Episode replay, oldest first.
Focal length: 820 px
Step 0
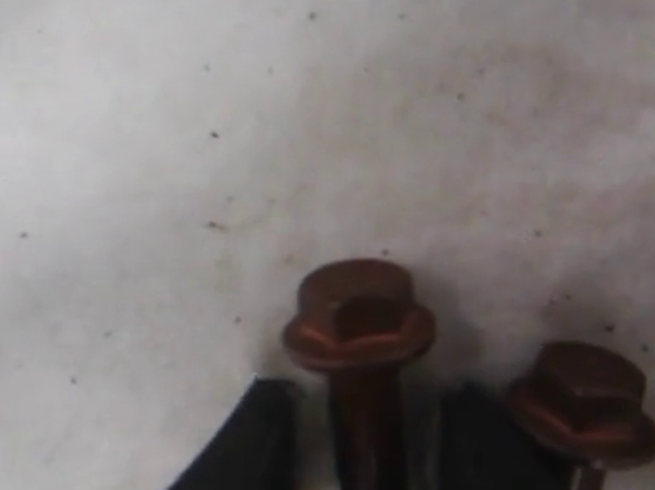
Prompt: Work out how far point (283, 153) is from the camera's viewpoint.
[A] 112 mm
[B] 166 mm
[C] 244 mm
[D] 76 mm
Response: A

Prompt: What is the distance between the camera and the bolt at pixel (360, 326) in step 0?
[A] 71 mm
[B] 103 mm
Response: B

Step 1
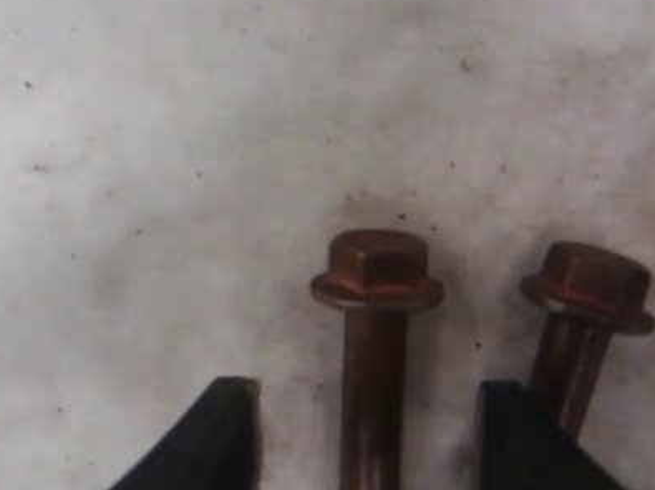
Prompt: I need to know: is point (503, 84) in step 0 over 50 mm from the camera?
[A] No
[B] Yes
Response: B

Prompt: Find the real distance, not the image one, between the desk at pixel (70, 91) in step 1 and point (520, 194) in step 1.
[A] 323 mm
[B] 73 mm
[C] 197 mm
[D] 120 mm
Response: B

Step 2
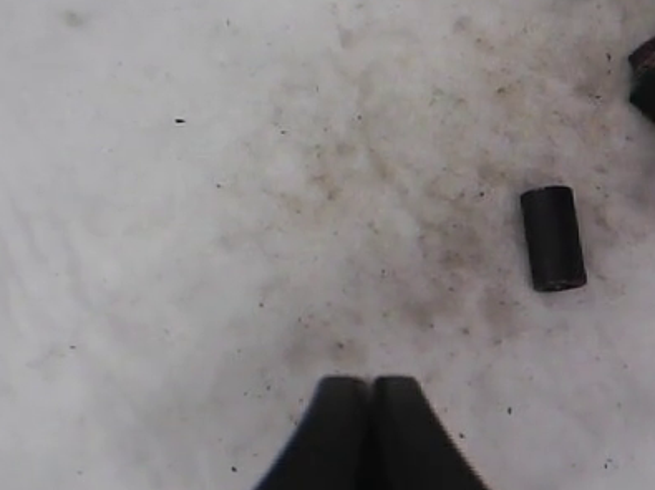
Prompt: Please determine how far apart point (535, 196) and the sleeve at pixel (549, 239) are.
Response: 16 mm

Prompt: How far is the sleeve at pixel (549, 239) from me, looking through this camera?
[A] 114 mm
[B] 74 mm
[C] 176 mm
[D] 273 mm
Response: D

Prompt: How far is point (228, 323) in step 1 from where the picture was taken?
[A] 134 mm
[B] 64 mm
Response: A

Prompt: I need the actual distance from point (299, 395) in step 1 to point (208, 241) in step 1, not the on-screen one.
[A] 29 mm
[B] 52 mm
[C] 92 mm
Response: A

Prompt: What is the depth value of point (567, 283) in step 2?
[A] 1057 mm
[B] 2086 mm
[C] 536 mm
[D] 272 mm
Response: D

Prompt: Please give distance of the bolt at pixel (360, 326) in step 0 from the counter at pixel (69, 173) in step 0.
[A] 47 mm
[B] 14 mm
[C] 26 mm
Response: A

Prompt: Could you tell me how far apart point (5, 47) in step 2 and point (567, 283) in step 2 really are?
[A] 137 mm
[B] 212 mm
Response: B

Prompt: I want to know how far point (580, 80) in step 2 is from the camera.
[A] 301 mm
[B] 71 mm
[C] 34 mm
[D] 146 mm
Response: A

